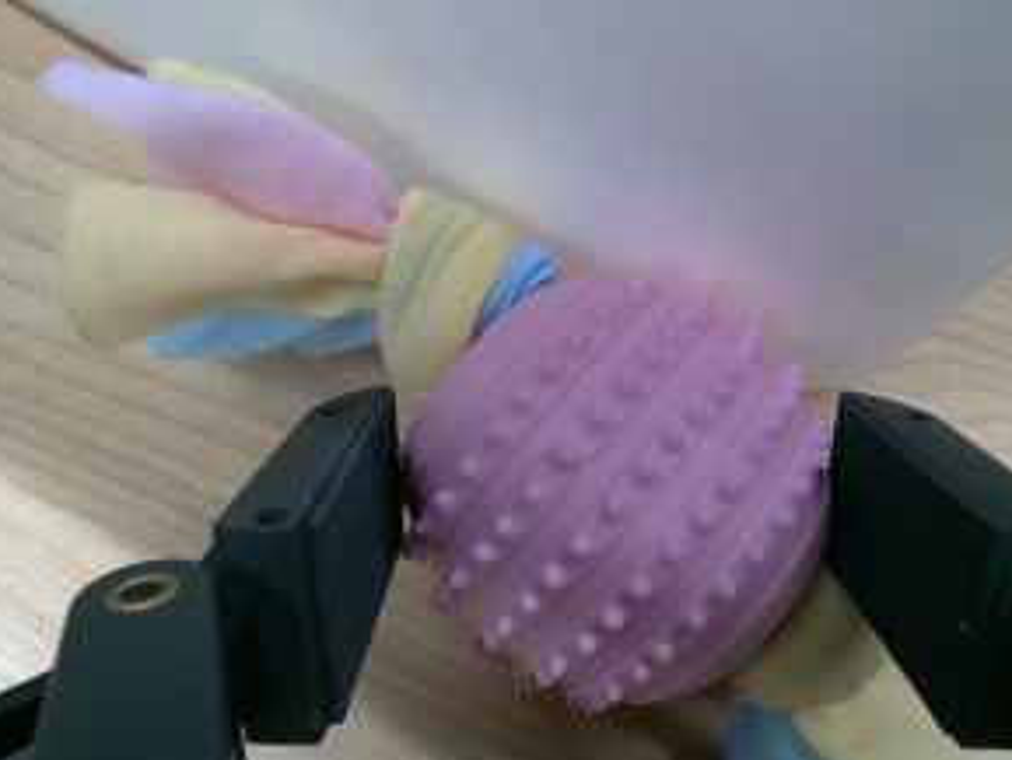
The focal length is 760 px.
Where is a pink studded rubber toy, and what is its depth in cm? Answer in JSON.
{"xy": [618, 443], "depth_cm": 8.5}
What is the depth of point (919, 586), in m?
0.08
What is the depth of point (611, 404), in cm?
8.5
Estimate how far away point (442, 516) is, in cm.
8.8
